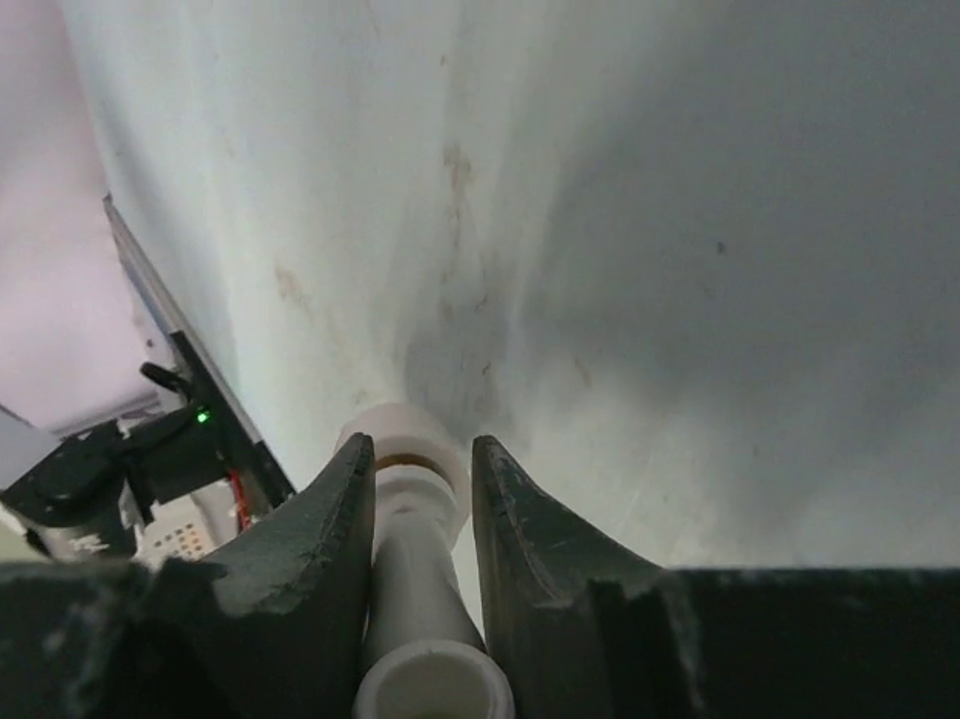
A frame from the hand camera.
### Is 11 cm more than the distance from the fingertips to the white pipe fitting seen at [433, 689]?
yes

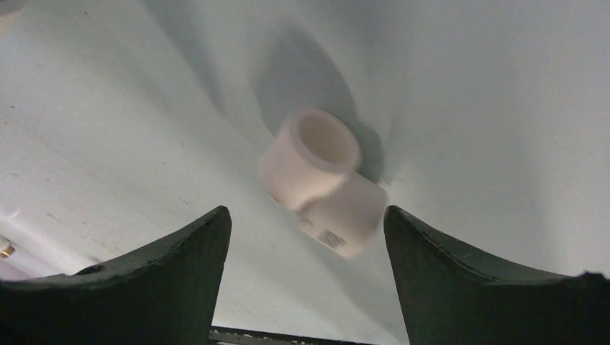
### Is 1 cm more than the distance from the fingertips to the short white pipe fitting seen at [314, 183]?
no

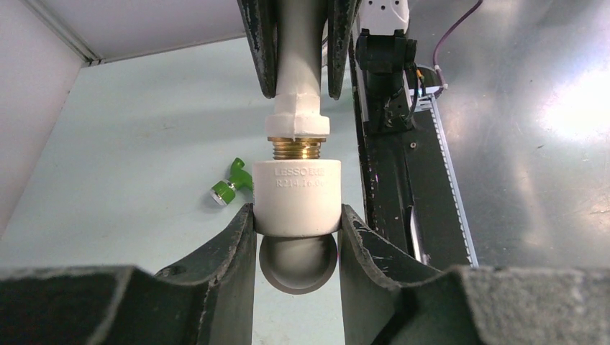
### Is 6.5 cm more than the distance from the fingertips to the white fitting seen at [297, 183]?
yes

